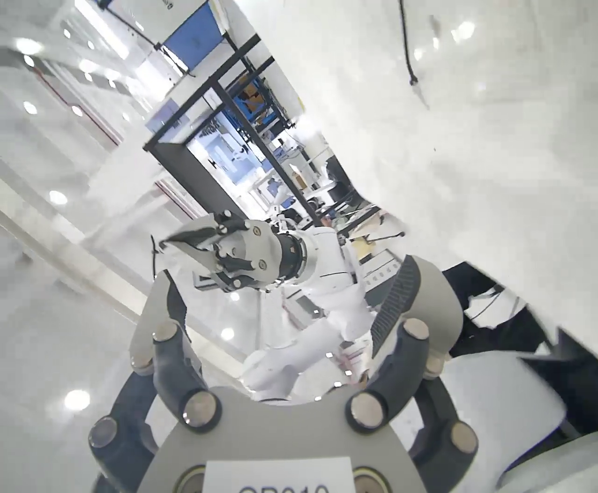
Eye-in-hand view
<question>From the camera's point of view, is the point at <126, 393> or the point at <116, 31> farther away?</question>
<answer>the point at <116, 31></answer>
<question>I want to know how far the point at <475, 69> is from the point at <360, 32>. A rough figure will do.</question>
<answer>about 0.1 metres</answer>
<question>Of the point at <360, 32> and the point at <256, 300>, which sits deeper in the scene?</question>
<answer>the point at <256, 300></answer>
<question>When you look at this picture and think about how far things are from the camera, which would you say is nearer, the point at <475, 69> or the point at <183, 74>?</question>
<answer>the point at <475, 69></answer>
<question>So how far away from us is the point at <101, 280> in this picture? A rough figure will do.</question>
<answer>about 2.5 metres</answer>
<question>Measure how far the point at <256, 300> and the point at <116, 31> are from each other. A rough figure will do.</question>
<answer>about 5.4 metres</answer>
